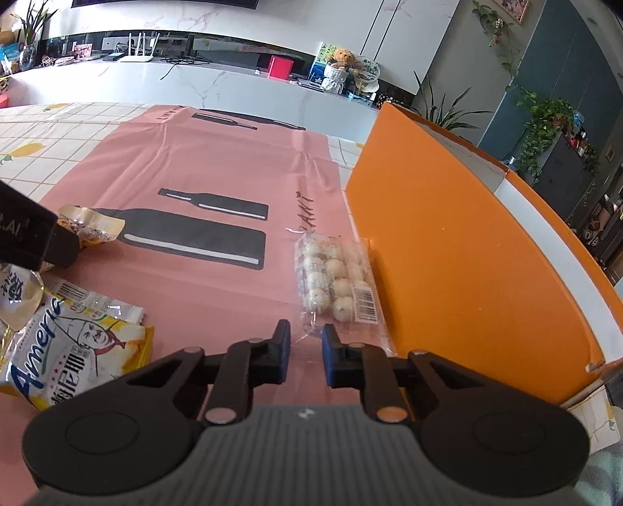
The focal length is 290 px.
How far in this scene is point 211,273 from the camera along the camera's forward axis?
0.18 metres

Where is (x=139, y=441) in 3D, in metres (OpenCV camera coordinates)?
(-0.033, 0.035, 0.042)

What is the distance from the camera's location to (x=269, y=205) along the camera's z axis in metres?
0.26

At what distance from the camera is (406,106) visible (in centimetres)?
170.3

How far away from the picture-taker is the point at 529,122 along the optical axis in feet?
5.87

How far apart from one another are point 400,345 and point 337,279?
0.06 meters

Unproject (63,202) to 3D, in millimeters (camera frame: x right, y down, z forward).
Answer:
(-205, -50, 177)

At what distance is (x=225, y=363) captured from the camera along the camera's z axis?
7.9 centimetres

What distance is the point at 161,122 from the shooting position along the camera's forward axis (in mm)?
313

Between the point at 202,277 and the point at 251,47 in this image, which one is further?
the point at 251,47

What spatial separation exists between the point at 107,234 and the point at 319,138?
36.9 centimetres

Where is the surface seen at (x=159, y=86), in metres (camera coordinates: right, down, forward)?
(-0.794, -0.943, 1.208)

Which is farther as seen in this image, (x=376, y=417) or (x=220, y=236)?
(x=220, y=236)

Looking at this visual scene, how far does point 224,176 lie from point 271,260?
0.393ft

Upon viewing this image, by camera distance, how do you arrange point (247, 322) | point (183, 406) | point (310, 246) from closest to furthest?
point (183, 406) → point (247, 322) → point (310, 246)

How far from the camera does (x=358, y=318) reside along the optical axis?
0.571ft

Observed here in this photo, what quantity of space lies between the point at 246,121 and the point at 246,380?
42.4 centimetres

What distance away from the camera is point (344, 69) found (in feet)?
4.75

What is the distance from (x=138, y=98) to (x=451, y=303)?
5.697ft

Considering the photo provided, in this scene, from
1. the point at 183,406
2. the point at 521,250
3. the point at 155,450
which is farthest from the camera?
the point at 521,250

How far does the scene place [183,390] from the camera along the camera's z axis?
65mm

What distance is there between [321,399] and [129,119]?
16.39 inches

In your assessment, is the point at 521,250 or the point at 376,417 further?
the point at 521,250
